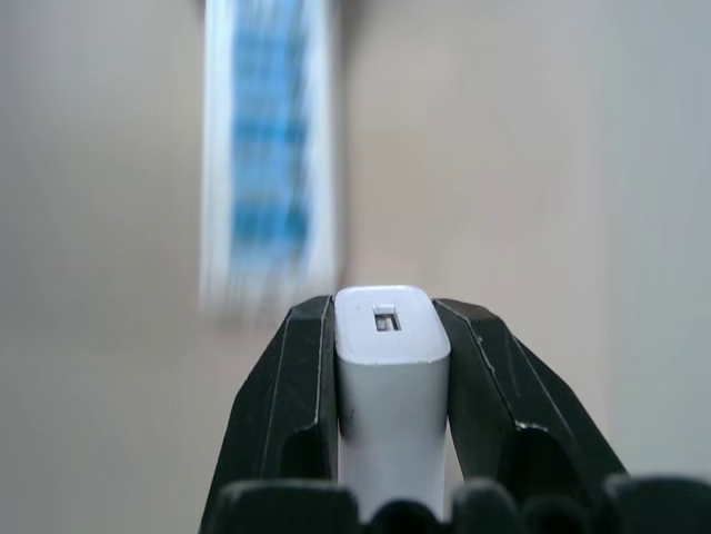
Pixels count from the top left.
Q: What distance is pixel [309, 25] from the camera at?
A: Estimated at 19.2 cm.
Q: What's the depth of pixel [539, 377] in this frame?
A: 6.7 cm from the camera.
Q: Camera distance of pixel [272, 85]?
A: I'd estimate 18.5 cm.
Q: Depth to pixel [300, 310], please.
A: Depth: 8.6 cm.
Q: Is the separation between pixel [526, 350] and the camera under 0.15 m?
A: Yes.
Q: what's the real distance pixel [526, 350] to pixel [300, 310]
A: Around 4.2 cm.
